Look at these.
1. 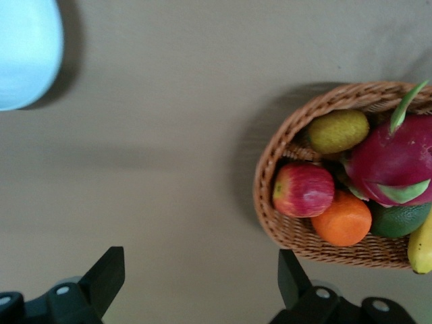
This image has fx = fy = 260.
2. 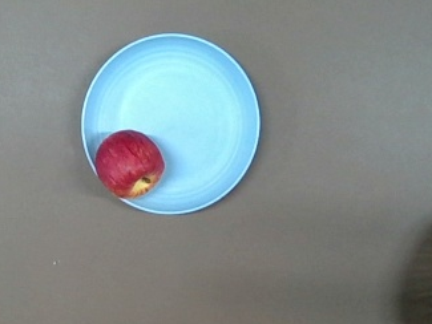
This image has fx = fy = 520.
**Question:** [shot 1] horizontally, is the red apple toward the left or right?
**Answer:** right

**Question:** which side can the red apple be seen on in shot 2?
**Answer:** left

